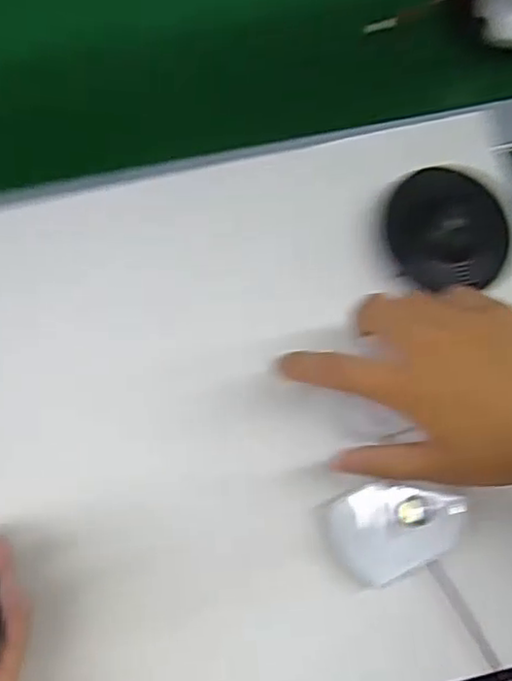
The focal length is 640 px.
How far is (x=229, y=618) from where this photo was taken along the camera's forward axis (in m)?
0.401

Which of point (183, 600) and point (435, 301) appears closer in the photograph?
point (435, 301)

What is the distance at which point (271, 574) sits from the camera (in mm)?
408

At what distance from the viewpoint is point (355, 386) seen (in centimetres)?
36.8

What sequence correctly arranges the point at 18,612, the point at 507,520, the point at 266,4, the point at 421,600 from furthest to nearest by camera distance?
the point at 266,4 → the point at 507,520 → the point at 421,600 → the point at 18,612

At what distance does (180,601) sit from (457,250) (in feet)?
0.987

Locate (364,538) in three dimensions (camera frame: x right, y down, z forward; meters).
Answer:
(0.068, 0.124, 0.385)

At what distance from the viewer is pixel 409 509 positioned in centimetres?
38.3

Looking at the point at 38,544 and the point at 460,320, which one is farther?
the point at 38,544

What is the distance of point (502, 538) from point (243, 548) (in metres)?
0.199

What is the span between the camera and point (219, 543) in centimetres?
41.8

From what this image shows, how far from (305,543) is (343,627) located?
58mm

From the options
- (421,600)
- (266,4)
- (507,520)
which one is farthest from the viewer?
(266,4)

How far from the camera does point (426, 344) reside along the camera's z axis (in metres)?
0.349

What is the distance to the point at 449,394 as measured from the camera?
343mm

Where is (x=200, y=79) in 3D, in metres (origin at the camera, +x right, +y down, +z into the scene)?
(-0.061, -0.276, 0.736)

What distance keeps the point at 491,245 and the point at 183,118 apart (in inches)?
16.47

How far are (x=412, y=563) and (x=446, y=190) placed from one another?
25.2 cm

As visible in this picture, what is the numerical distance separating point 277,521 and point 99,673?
152mm

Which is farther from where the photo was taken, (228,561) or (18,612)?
(228,561)

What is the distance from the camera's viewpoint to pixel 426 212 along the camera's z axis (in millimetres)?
454

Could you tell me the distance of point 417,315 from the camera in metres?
0.354

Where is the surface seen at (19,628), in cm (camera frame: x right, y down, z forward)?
(-12.6, 15.4, 31.7)
